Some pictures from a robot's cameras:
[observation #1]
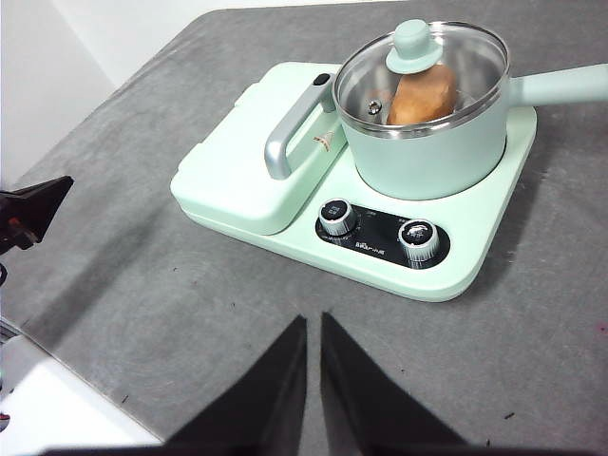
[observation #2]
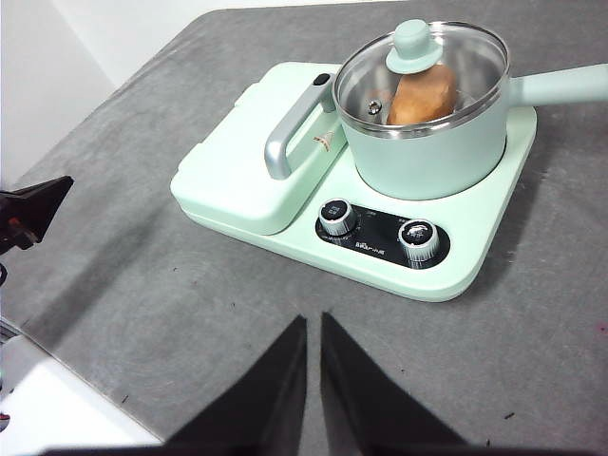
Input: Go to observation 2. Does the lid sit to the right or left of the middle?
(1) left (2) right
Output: (2) right
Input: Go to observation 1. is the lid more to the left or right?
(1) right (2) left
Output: (1) right
